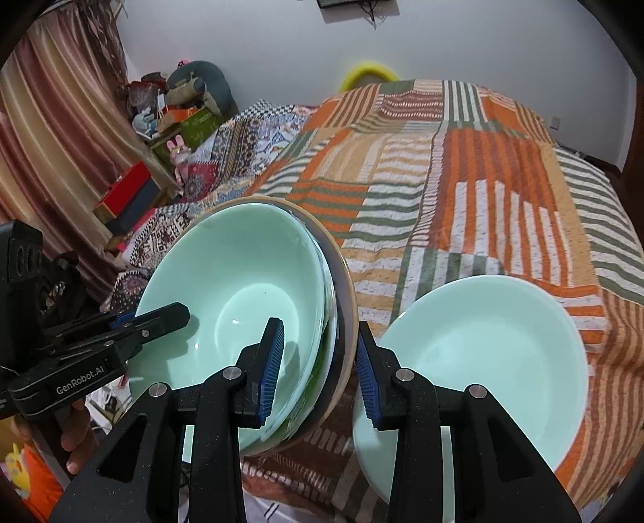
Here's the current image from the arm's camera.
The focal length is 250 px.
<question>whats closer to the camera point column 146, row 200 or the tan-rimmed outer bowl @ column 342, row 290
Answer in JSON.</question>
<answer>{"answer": "tan-rimmed outer bowl @ column 342, row 290"}</answer>
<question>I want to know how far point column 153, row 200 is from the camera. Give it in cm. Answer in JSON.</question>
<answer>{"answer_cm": 89.4}</answer>
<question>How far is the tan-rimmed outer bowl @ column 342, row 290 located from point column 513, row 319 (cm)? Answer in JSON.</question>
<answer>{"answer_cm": 14.9}</answer>
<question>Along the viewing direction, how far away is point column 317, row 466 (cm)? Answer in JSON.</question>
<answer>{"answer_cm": 14.8}</answer>
